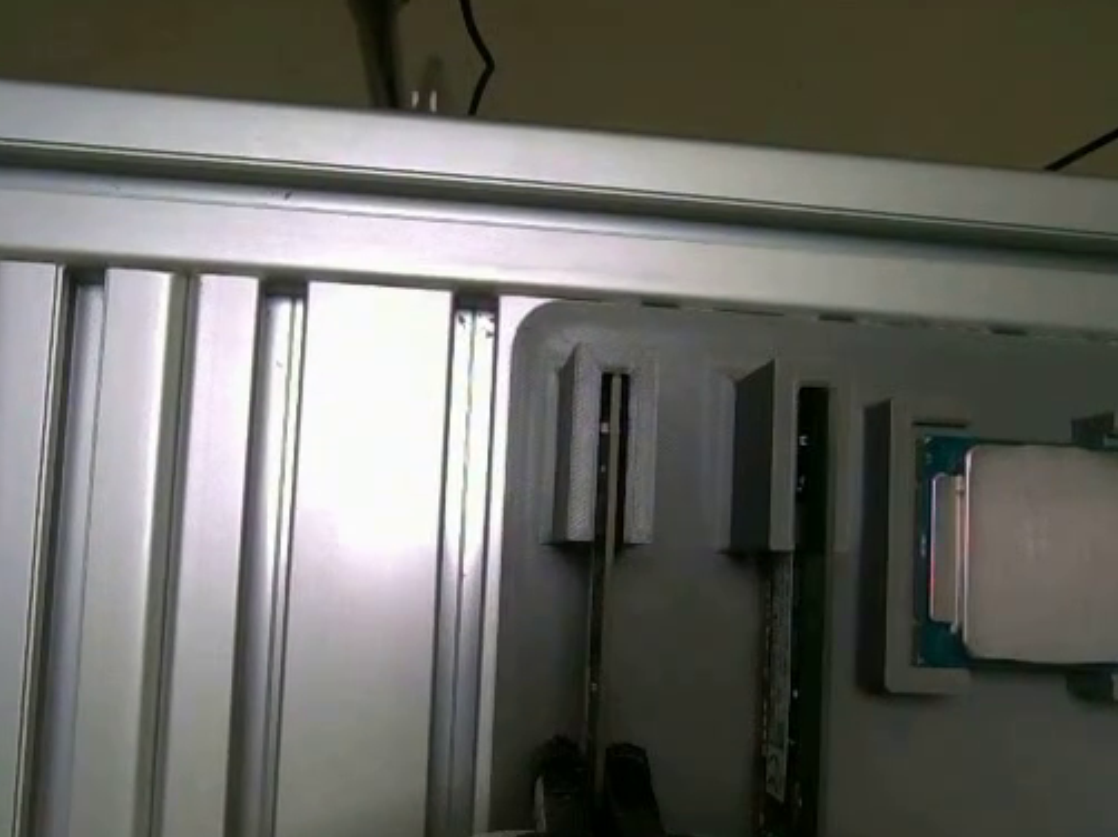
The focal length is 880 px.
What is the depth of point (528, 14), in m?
1.078
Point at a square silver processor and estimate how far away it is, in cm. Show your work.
Position in the image: (1047, 535)
Edge pixels: (1044, 662), (1051, 446)
Span in pixels = √((1051 − 1044)² + (662 − 446)²) = 216 px
True span ≈ 4.2 cm
Distance = focal length × true span ÷ span in pixels = 880 × 4.2 ÷ 216 = 17.1 cm
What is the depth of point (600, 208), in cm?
19.0
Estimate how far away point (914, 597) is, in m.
0.168
